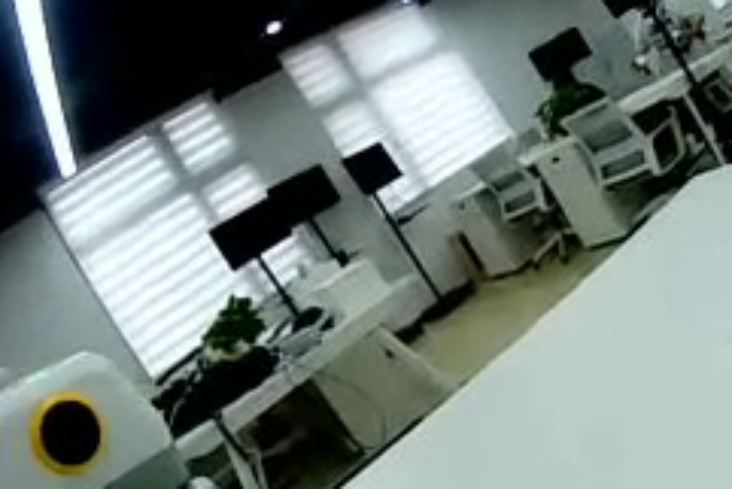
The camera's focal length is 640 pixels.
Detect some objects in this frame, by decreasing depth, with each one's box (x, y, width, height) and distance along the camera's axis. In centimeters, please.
1. black computer monitor: [528, 27, 64, 58], 569.6 cm
2. white window blind: [282, 9, 228, 198], 546.0 cm
3. black computer monitor: [343, 143, 58, 51], 509.0 cm
4. black computer monitor: [267, 164, 73, 64], 479.3 cm
5. office chair: [471, 140, 97, 127], 461.8 cm
6. black computer monitor: [210, 197, 85, 73], 458.4 cm
7. white window blind: [46, 100, 255, 274], 457.3 cm
8. green potted plant: [535, 79, 69, 58], 405.7 cm
9. office chair: [562, 100, 124, 88], 357.9 cm
10. green potted plant: [204, 295, 60, 66], 320.6 cm

